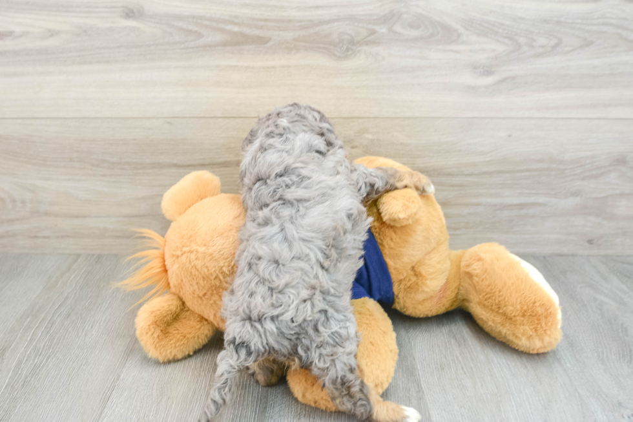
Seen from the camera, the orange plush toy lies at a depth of 55.9 cm.
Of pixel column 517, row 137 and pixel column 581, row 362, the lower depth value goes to pixel column 581, row 362.
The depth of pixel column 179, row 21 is 62.6 cm.
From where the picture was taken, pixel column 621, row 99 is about 65.7 cm away.
